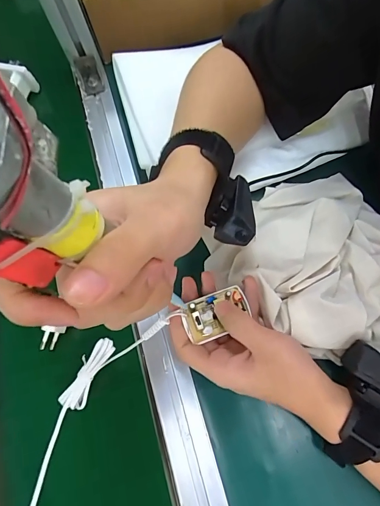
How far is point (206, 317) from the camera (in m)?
0.296
